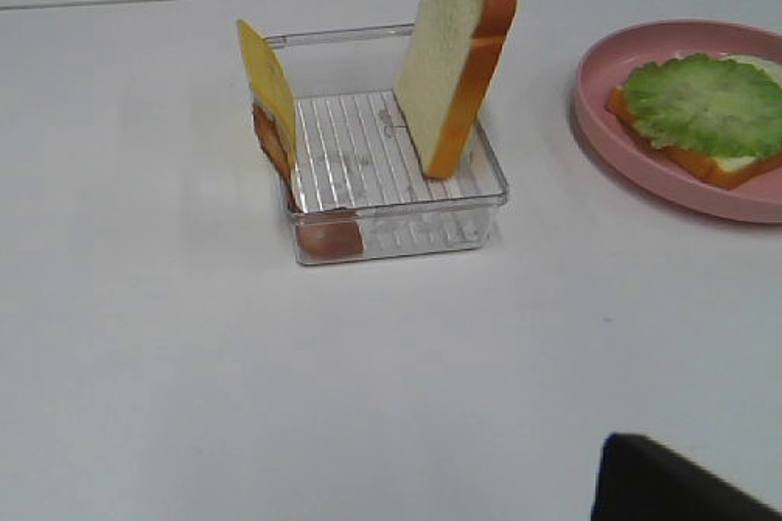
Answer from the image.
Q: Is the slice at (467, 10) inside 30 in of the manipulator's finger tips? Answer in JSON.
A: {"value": true}
